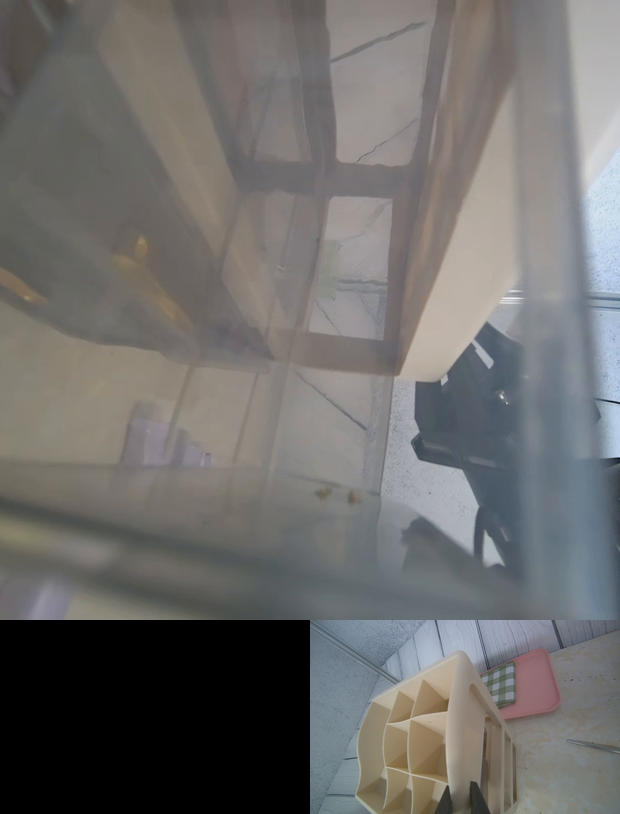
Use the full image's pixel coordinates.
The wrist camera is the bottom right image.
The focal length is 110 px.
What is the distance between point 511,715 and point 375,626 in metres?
0.549

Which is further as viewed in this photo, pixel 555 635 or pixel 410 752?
pixel 555 635

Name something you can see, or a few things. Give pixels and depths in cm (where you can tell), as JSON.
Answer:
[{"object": "thin metal rod", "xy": [593, 746]}, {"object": "folded green checked cloth", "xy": [500, 684], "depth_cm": 37.8}, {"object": "pink tray", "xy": [533, 684], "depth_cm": 33.0}]

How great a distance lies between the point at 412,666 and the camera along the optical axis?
52.3cm

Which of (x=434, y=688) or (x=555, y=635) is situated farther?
(x=555, y=635)

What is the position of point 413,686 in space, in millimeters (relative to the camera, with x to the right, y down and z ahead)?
(-63, -42, 139)

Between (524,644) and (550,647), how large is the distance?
0.075 meters

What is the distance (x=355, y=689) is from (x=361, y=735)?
50.2 cm

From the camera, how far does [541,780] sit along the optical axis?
248 millimetres

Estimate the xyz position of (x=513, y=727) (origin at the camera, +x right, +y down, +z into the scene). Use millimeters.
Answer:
(151, 14, 323)

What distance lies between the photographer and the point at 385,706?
0.193 meters

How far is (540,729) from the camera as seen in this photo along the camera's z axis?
11.17 inches

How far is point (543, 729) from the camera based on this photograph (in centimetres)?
28.1

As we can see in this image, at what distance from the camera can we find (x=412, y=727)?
12.1 centimetres

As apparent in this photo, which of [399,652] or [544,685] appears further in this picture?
[399,652]

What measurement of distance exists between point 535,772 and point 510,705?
0.611 feet

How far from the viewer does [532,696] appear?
31.9 centimetres

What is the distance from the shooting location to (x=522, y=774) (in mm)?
272
